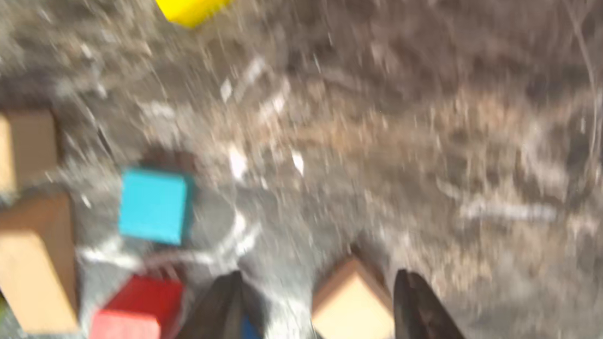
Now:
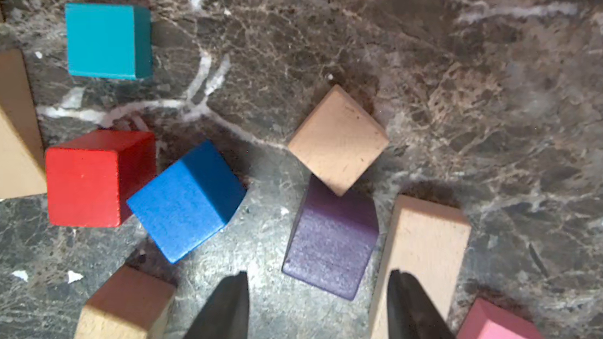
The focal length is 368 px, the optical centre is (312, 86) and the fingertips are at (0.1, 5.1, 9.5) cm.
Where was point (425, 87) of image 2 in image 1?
[430, 268]
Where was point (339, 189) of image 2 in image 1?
out of view
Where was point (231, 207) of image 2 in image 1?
out of view
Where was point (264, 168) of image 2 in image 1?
[282, 324]
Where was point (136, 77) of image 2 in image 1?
[179, 241]
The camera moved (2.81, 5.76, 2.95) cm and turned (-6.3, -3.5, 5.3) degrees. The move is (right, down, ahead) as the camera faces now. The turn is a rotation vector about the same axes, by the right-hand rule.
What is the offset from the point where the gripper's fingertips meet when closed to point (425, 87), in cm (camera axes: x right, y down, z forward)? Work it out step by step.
Match in image 1: (430, 268)
Lens distortion: small, but non-square pixels can throw off triangulation
Depth ≈ 15.9 cm
Right of the camera = (x - centre x) × depth / focal length = (425 - 312) × 15.9 / 368 = 4.9 cm
Down from the camera = (y - centre y) × depth / focal length = (87 - 86) × 15.9 / 368 = 0.0 cm
Offset = (right, down, depth) - fingertips = (4.9, 0.0, 15.9) - (0.1, 5.1, 9.5) = (4.8, -5.1, 6.4) cm
Between the fingers? no
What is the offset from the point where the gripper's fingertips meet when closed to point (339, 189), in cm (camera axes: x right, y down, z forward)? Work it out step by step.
Match in image 1: out of view, so can't triangulate
Depth ≈ 14.7 cm
Right of the camera ≈ 1.1 cm
Down from the camera ≈ 3.8 cm
Offset = (right, down, depth) - fingertips = (1.1, 3.8, 14.7) - (0.1, 5.1, 9.5) = (1.0, -1.3, 5.2) cm
Between the fingers? no
